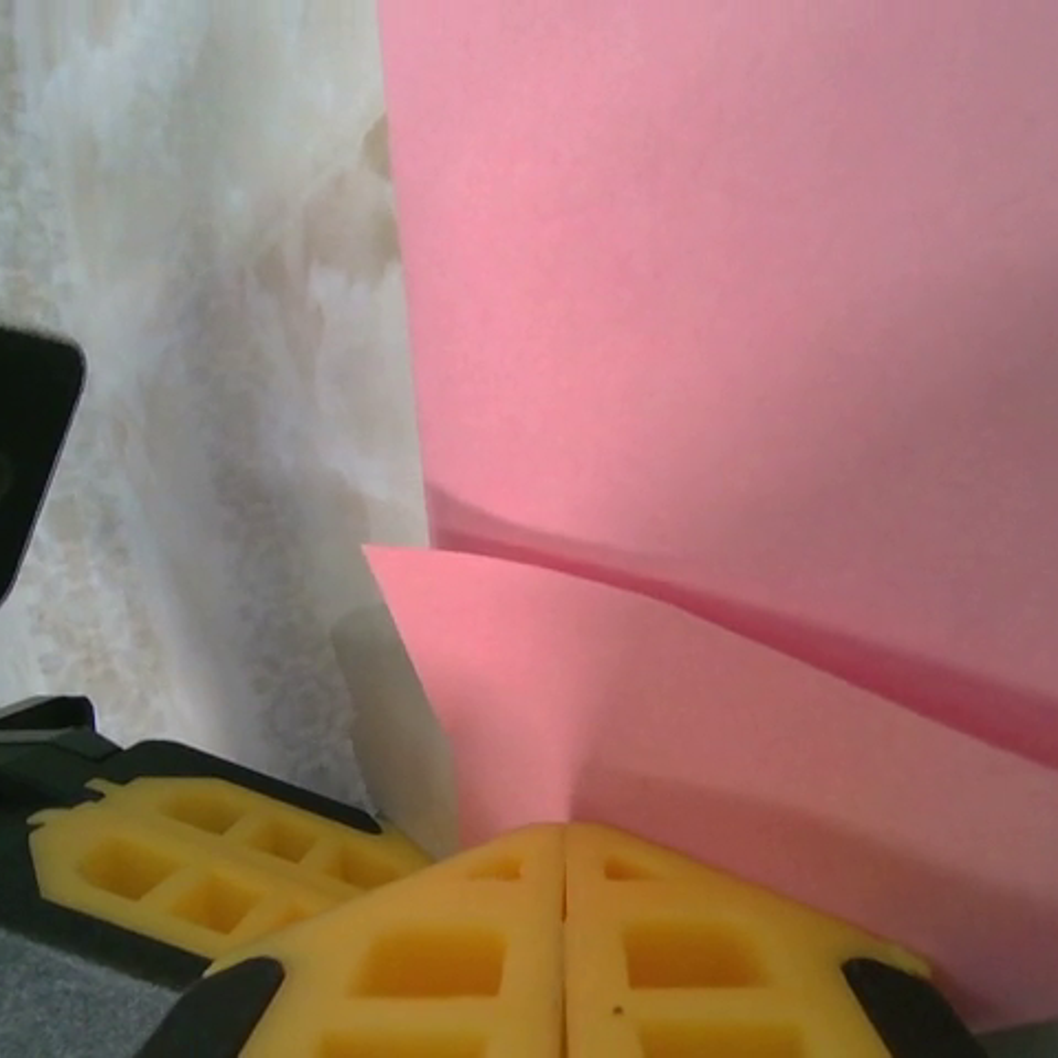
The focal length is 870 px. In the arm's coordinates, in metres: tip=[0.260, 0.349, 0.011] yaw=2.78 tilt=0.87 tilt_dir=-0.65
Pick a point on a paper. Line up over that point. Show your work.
Paper: pixel (851, 309)
Where the gripper would land: (592, 854)
Error right in the image ≈ 0.027 m
Error up in the image ≈ 0.057 m
Image right, in the arm's axes = (cos(yaw), sin(yaw)) = (cos(2.78), sin(2.78)) = (-0.935, 0.354)
Image up, in the arm's axes = (-sin(yaw), cos(yaw)) = (-0.354, -0.935)
Move = error right · image right + error up · image up = 0.027 · (-0.935, 0.354) + 0.057 · (-0.354, -0.935) = (-0.045, -0.044) m
New position = tip + move = (0.260, 0.349) + (-0.045, -0.044) = (0.215, 0.305) m
Length of the move = √((-0.045)² + (-0.044)²) = 0.063 m
Lined up already (within 0.02 m)? 0.063 ≥ 0.02, so no
